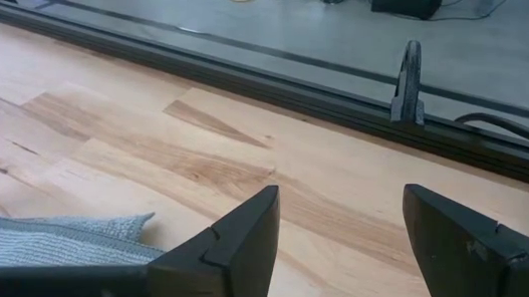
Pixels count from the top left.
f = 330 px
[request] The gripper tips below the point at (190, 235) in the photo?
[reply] No.
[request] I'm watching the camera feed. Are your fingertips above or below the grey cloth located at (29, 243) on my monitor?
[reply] In the camera image, the fingertips are above the grey cloth located at (29, 243).
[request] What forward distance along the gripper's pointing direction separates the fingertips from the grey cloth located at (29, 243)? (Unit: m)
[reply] 0.044m or so.
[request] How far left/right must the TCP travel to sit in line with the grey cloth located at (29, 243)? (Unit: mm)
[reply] Roughly 158mm left.
